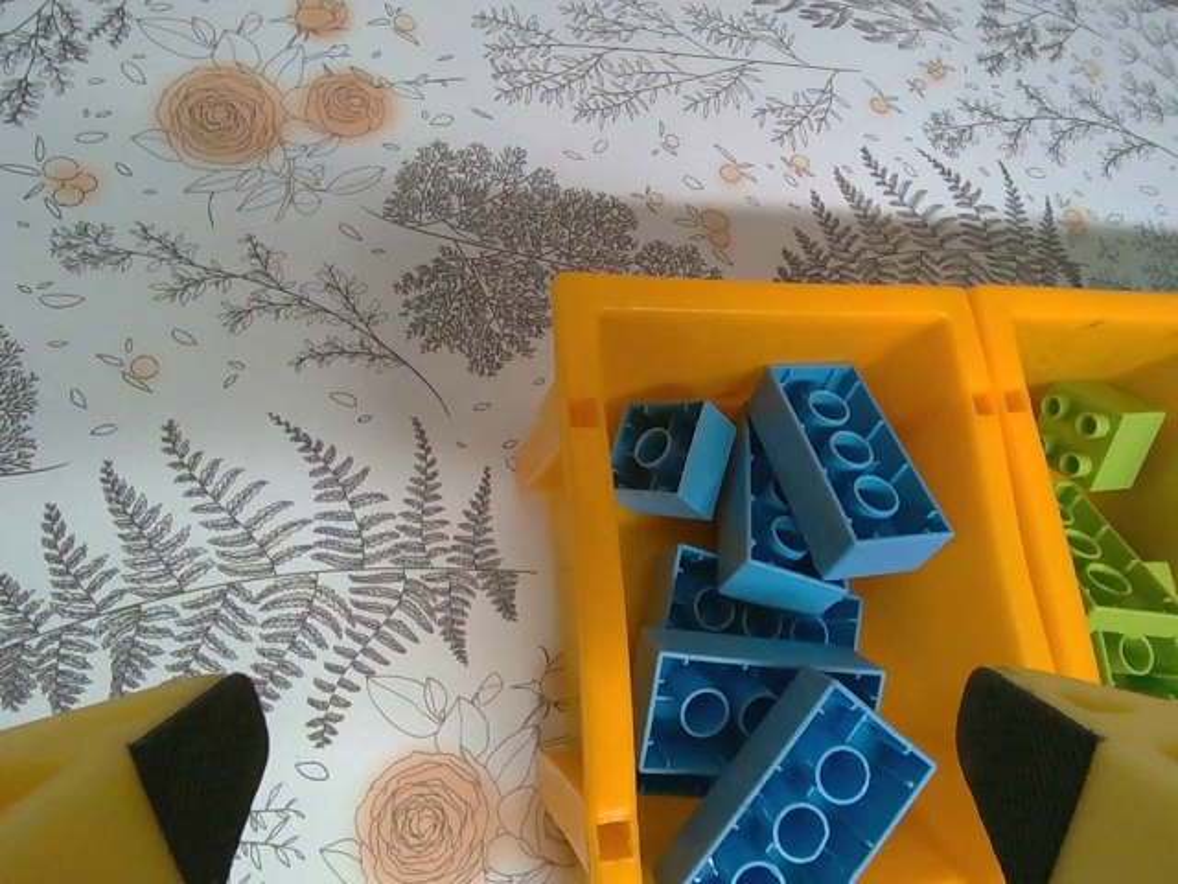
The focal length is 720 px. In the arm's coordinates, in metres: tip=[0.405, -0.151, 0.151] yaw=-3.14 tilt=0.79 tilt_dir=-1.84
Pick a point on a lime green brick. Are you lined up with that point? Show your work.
Lime green brick: pixel (1097, 431)
Going straight down, the gripper lands at: (491, 685)
Gap right in the picture ≈ 0.202 m
Gap up in the picture ≈ 0.082 m
Picture right, in the arm's axes = (cos(yaw), sin(yaw)) = (cos(-3.14), sin(-3.14)) = (-1.000, -0.002)
Picture up, in the arm's axes = (-sin(yaw), cos(yaw)) = (0.002, -1.000)
Move = gap right × picture right + gap up × picture up = 0.202 × (-1.000, -0.002) + 0.082 × (0.002, -1.000) = (-0.202, -0.082) m
Target = tip + move = (0.405, -0.151) + (-0.202, -0.082) = (0.203, -0.233) m
Length of the move = √((-0.202)² + (-0.082)²) = 0.218 m
Lined up (within 0.02 m)? 0.218 ≥ 0.02, so no
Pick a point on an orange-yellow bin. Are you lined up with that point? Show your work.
Orange-yellow bin: pixel (635, 339)
Going straight down, the gripper lands at: (491, 685)
Gap right in the picture ≈ 0.027 m
Gap up in the picture ≈ 0.087 m
Picture right, in the arm's axes = (cos(yaw), sin(yaw)) = (cos(-3.14), sin(-3.14)) = (-1.000, -0.002)
Picture up, in the arm's axes = (-sin(yaw), cos(yaw)) = (0.002, -1.000)
Move = gap right × picture right + gap up × picture up = 0.027 × (-1.000, -0.002) + 0.087 × (0.002, -1.000) = (-0.027, -0.087) m
Target = tip + move = (0.405, -0.151) + (-0.027, -0.087) = (0.378, -0.238) m
Length of the move = √((-0.027)² + (-0.087)²) = 0.091 m
Lined up (within 0.02 m)? 0.091 ≥ 0.02, so no
